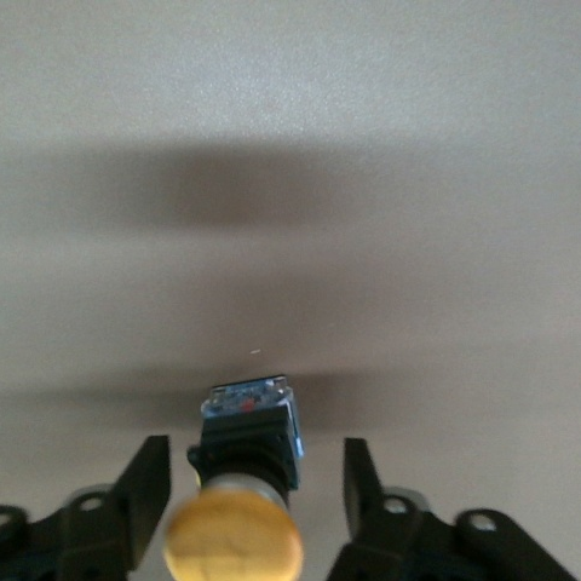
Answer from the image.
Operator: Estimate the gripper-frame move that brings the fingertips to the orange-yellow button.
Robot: 0.6 cm to the left, 0.1 cm down and 4.0 cm back in the hand's frame.
